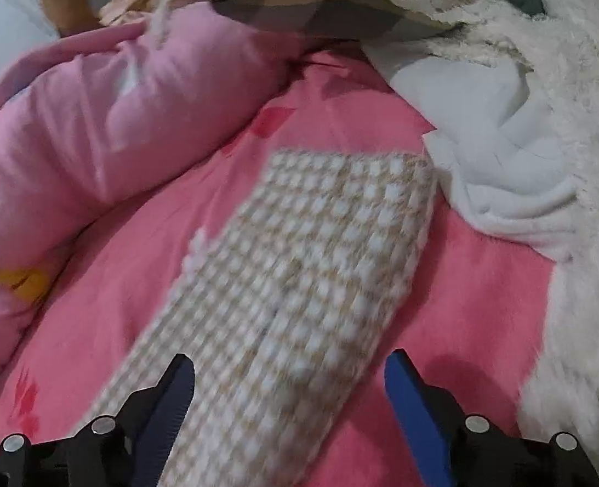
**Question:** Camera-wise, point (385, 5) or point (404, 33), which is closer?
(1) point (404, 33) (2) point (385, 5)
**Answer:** 2

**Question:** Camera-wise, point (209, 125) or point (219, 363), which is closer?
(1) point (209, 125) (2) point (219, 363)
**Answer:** 2

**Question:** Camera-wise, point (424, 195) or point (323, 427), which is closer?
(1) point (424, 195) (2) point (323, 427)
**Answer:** 2

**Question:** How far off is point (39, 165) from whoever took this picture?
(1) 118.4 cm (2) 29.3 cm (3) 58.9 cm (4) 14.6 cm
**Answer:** 2

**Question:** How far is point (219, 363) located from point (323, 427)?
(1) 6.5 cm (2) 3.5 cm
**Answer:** 1

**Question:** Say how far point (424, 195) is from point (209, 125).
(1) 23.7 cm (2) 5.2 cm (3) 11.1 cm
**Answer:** 1

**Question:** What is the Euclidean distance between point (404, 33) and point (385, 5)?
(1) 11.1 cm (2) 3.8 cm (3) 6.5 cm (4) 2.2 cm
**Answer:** 2

